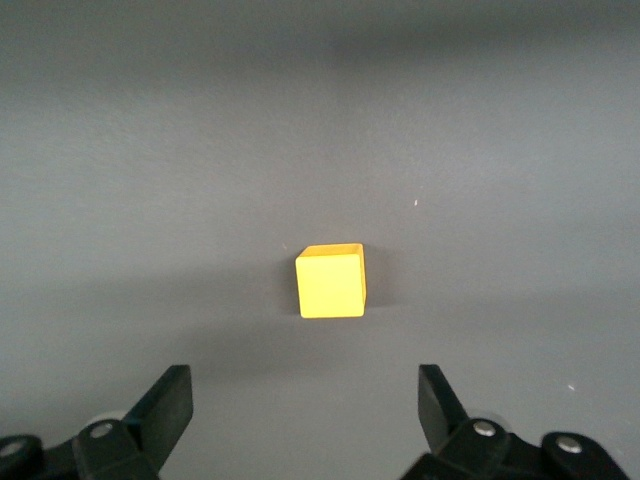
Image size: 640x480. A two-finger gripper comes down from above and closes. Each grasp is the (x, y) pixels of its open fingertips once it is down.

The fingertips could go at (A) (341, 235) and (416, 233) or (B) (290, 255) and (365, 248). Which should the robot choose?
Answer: B

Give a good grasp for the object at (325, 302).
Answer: [[287, 280], [371, 274]]

